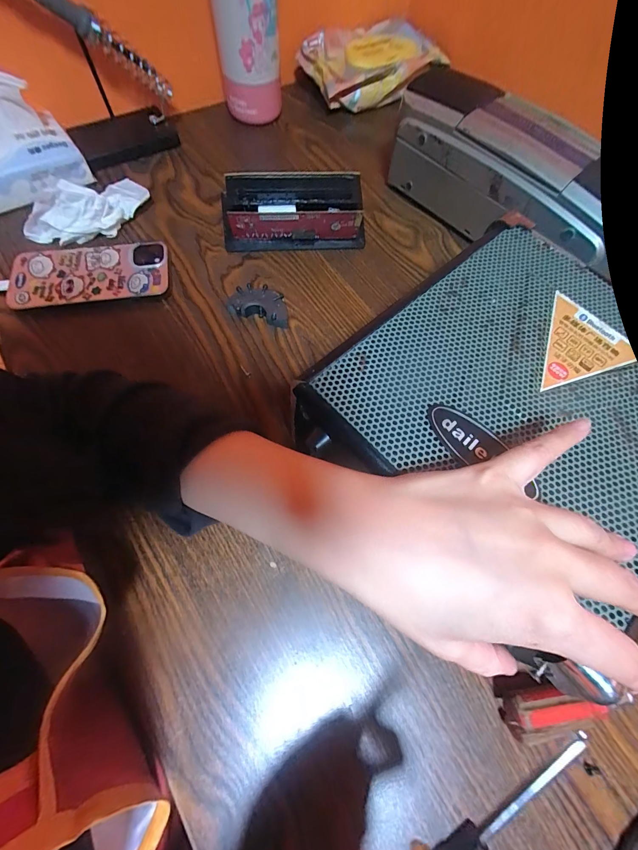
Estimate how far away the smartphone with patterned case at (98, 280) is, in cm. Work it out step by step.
Opposite edges: (8, 283), (169, 266)
Physical span ≈ 16.2 cm
Span in pixels = √((169 - 8)² + (283 - 266)²) = 162 px
Focal length ≈ 330 px
Distance from the camera = focal length · physical span / span in pixels = 330 · 16.2 / 162 = 33.0 cm
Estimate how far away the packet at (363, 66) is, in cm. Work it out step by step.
Opposite edges: (296, 63), (449, 63)
Physical span ≈ 20.2 cm
Span in pixels = 449 - 296 = 153 px
Distance from the camera = focal length · physical span / span in pixels = 330 · 20.2 / 153 = 43.6 cm
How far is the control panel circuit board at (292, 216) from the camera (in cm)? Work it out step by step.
Opposite edges: (221, 211), (363, 208)
Physical span ≈ 14.8 cm
Span in pixels = √((363 - 221)² + (211 - 208)²) = 142 px
Distance from the camera = focal length · physical span / span in pixels = 330 · 14.8 / 142 = 34.4 cm
